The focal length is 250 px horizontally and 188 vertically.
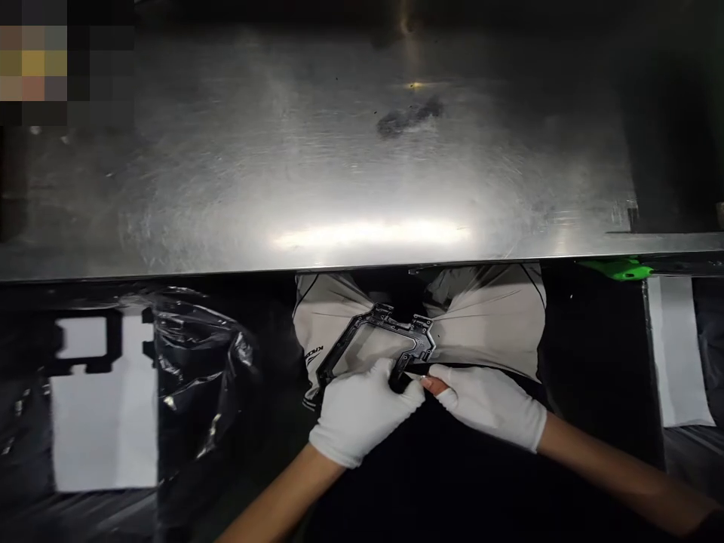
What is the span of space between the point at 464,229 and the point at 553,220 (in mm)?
107

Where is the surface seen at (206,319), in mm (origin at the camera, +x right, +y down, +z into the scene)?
(-236, 101, 456)

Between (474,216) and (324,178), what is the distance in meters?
0.181

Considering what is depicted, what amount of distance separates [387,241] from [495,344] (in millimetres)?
293

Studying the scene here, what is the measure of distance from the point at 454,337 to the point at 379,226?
27.6 centimetres

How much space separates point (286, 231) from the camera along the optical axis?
29.9 cm

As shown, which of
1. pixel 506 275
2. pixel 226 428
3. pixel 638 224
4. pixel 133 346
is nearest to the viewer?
pixel 638 224

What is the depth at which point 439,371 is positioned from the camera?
303 mm

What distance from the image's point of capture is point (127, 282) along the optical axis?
18.15 inches

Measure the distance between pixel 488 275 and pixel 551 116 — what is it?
0.954ft

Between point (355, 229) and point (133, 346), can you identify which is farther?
point (133, 346)

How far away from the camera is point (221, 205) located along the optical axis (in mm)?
315

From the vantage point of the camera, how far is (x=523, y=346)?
0.360m

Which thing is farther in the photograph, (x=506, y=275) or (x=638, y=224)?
(x=506, y=275)

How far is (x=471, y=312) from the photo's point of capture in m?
0.395

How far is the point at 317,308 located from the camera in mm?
500

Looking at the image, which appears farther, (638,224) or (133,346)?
(133,346)

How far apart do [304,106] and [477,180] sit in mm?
232

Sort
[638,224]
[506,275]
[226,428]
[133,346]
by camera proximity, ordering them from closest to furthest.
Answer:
[638,224] → [506,275] → [226,428] → [133,346]

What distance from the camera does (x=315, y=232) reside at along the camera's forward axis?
0.292m

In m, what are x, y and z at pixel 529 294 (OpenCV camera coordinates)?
(0.281, 0.053, 0.366)

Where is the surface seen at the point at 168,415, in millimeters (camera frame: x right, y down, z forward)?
(-275, 281, 439)

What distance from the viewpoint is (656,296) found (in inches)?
18.25
